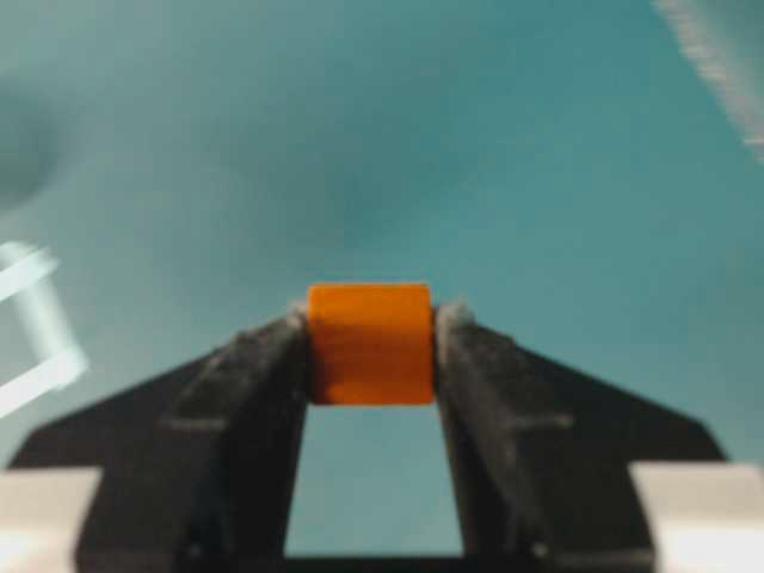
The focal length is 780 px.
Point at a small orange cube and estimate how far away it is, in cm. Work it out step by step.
Pixel: (371, 344)
Edges: (310, 344), (433, 344)
Apparent size = 433 - 310 = 123 px
Physical size ≈ 2.2 cm
Distance from the camera = focal length × physical size / apparent size = 780 × 2.2 / 123 = 14.0 cm
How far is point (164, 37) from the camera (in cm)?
36.4
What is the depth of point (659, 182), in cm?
32.8
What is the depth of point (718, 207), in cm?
32.4
